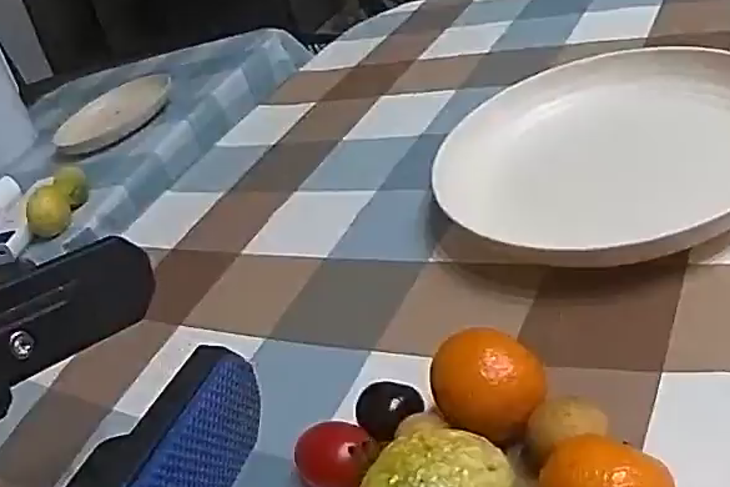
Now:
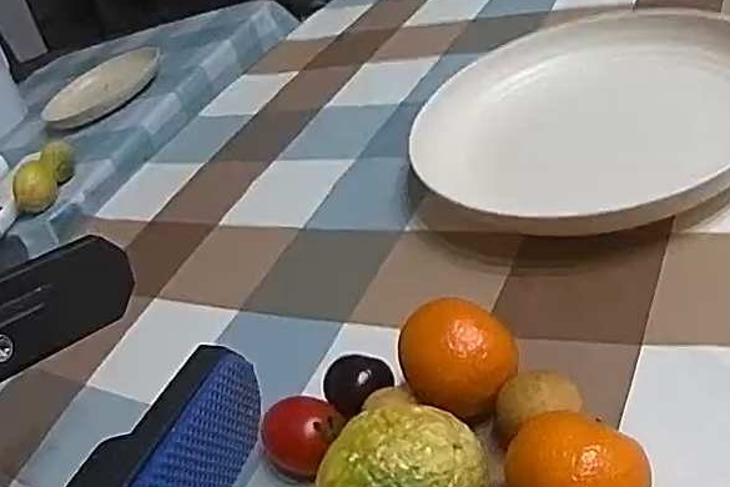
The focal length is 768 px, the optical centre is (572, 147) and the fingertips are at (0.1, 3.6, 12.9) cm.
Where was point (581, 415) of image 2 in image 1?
[609, 438]
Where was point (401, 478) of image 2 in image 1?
out of view
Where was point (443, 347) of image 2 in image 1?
[475, 375]
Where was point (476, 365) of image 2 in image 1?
[507, 391]
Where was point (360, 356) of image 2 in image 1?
[391, 383]
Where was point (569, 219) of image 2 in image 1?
[591, 251]
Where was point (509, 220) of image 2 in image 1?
[533, 252]
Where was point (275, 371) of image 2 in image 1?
[303, 397]
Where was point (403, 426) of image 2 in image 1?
[442, 450]
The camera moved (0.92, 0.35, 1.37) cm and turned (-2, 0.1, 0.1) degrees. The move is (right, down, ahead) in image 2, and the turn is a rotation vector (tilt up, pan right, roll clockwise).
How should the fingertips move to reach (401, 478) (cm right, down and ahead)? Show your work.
In image 1: out of view, so can't triangulate
Estimated depth ≈ 21.1 cm
Right of the camera ≈ -5.2 cm
Down from the camera ≈ 9.9 cm
Offset = (right, down, depth) - fingertips = (-5.2, 9.9, 21.1) - (0.1, 3.6, 12.9) = (-5.3, 6.3, 8.2) cm
Would the fingertips close on that exact spot? no
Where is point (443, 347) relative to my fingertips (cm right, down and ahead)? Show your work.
In image 1: (475, 375)
Lens distortion: small
Corrected for the turn = (475, 375) rotated by (2, -0.1, -0.1) degrees = (475, 346)
Parallax in x = 475 - 443 = 32 px
Pixels from centre = 475 - 572 = -97 px
Depth = (focal length · move right - pixels from centre · move ahead) / parallax = (768 · 0.92 - (-97) · 1.37) / 32 = (706.56 - (-132.89)) / 32 = 839.45 / 32 = 26.2 cm
Right of the camera ≈ -4.6 cm
Down from the camera ≈ 7.1 cm
Offset = (right, down, depth) - fingertips = (-4.6, 7.1, 26.2) - (0.1, 3.6, 12.9) = (-4.7, 3.5, 13.3) cm
Would the fingertips close on that exact spot? no
